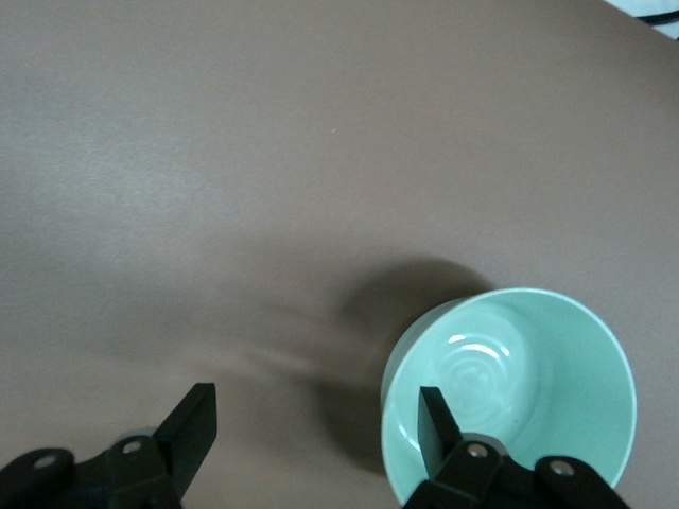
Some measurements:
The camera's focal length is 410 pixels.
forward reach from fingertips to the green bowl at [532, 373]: 6.0 cm
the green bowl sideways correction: 11.4 cm right
